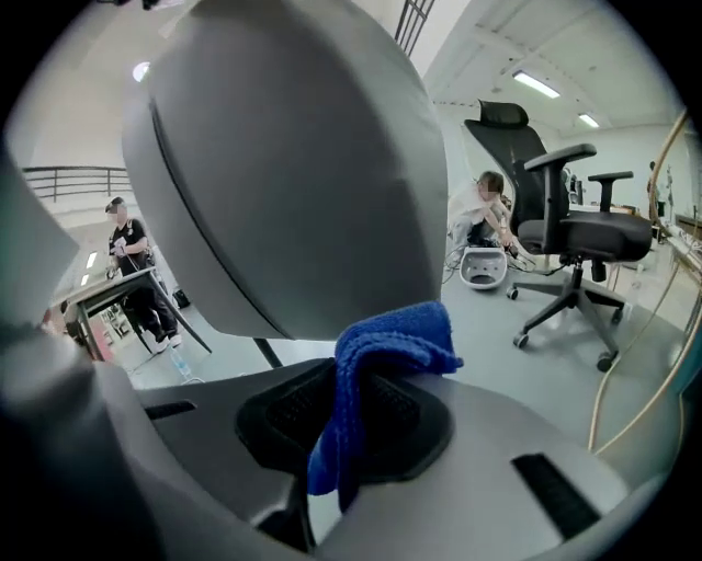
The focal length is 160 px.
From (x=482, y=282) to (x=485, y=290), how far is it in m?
0.100

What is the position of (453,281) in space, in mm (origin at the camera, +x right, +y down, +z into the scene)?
(770, 20, 1146)

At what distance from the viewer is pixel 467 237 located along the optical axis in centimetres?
132.5

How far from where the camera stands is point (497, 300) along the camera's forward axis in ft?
2.565

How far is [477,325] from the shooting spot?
704 millimetres

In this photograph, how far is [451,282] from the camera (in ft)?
3.776

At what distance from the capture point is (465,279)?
3.342 ft

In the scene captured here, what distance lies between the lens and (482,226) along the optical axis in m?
1.304

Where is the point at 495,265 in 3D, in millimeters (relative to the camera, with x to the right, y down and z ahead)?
(1075, -95, 1018)

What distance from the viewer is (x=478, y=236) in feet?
4.298

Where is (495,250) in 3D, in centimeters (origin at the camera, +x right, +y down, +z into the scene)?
(109.3, -21.4, 102.8)

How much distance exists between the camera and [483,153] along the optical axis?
2.461m

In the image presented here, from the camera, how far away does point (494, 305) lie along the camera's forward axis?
2.519ft
